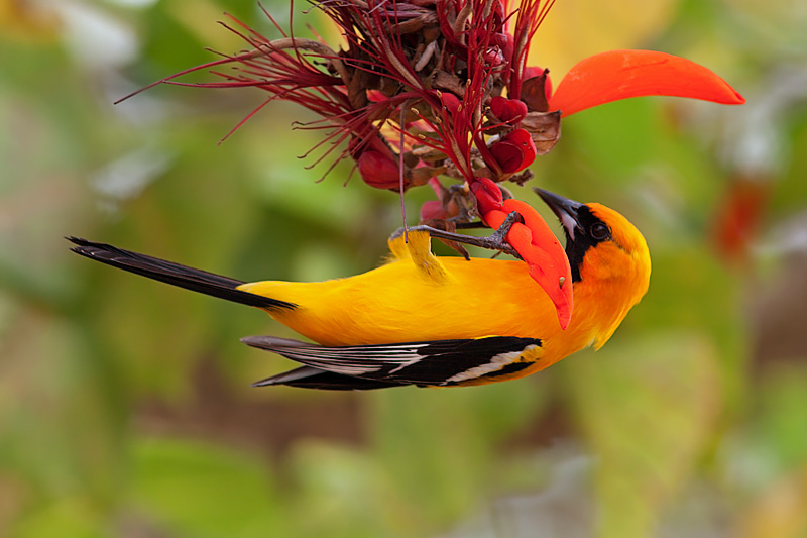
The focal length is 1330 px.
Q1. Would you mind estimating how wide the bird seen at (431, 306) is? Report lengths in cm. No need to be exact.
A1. 5

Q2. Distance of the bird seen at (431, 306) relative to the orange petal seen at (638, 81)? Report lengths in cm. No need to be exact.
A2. 11

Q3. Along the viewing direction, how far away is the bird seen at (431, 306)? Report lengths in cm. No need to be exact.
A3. 48

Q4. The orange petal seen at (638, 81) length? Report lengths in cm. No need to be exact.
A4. 6

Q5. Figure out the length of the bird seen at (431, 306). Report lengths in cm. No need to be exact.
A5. 20

